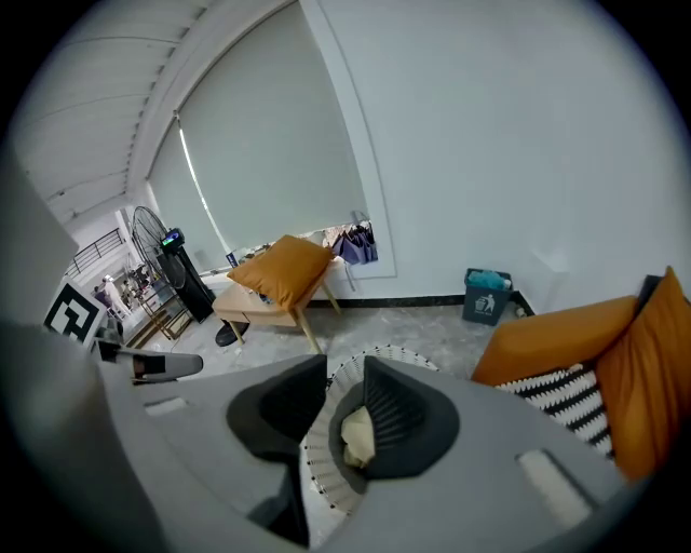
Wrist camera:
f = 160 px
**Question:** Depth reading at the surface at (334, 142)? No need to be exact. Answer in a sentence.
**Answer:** It's about 736 millimetres away.

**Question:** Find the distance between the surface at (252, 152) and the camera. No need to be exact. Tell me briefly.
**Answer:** 871 millimetres from the camera.

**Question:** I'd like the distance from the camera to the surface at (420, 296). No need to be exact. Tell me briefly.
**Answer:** Roughly 965 millimetres from the viewpoint.

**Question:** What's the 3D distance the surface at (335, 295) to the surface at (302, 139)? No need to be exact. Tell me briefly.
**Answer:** Roughly 1019 millimetres.

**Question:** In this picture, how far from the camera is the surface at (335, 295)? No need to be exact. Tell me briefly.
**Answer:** Around 1154 millimetres.

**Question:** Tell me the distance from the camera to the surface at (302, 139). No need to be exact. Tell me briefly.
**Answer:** About 766 millimetres.

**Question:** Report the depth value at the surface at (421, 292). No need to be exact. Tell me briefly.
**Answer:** Looks like 949 millimetres.

